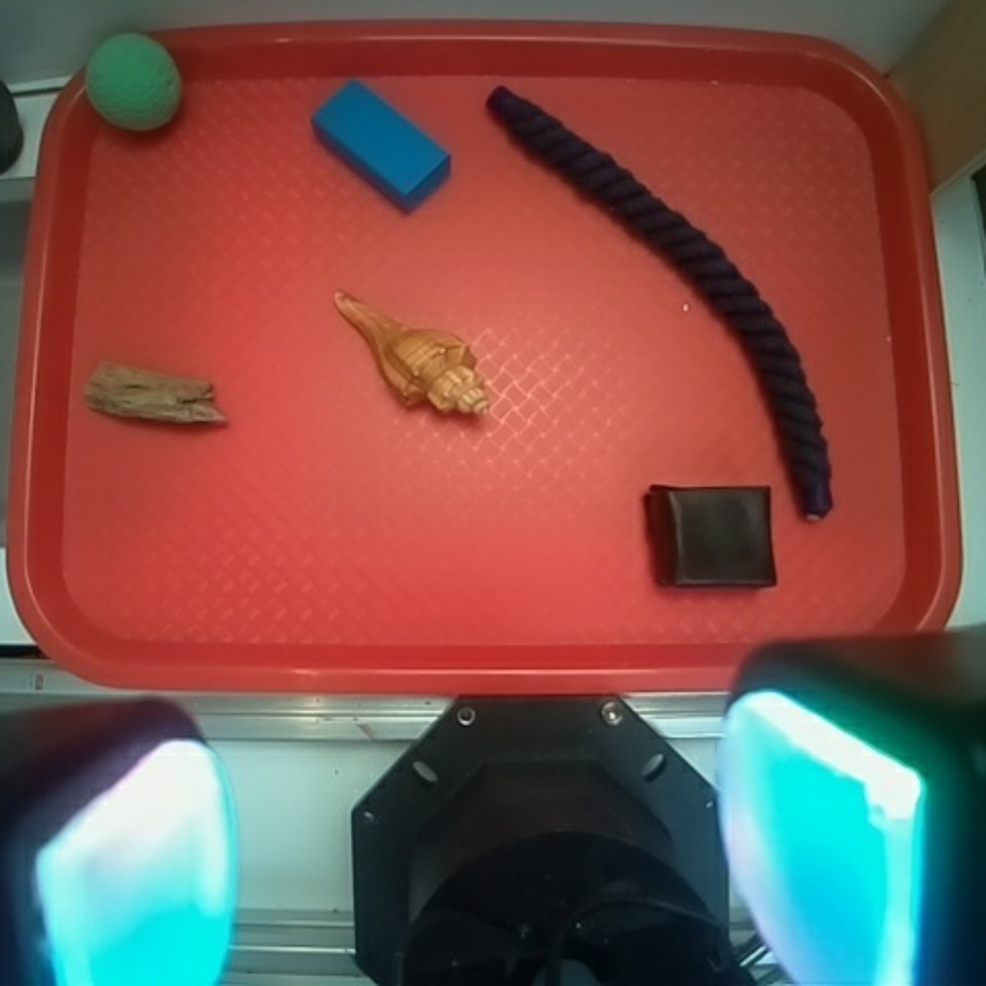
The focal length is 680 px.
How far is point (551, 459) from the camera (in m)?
0.296
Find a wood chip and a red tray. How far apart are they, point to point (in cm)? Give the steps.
Wood chip: at (155, 397), depth ≈ 27.8 cm
Red tray: at (479, 596), depth ≈ 29.1 cm
Difference in the image plane ≈ 15.9 cm
Depth difference = 29.1 − 27.8 = 1.3 cm
Straight-line distance = √(difference in the image plane² + depth difference²) = √(15.9² + 1.3²) = 16.0 cm
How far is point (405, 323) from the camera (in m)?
0.298
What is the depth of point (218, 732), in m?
0.279
